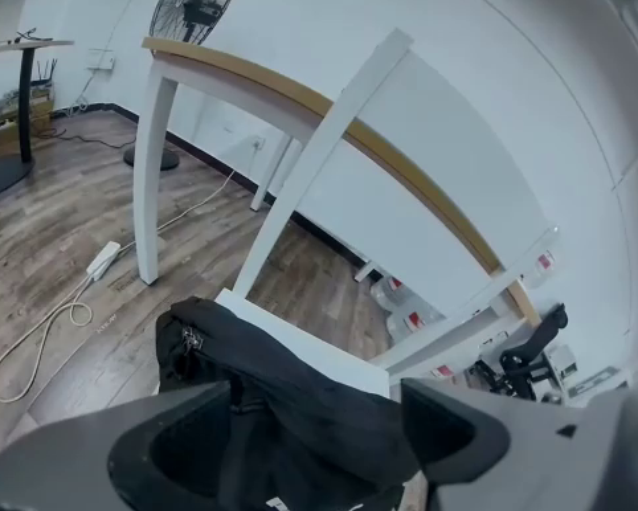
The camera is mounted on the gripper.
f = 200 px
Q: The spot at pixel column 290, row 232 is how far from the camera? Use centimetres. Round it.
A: Approximately 148 cm.
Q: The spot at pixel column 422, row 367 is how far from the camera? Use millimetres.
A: Depth: 479 mm.
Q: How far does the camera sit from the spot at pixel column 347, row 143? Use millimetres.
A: Maybe 213 mm.
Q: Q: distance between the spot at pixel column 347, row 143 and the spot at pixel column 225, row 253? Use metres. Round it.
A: Around 0.95 m.
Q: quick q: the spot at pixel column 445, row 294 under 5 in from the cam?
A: nope
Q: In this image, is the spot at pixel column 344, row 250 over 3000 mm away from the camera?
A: nope
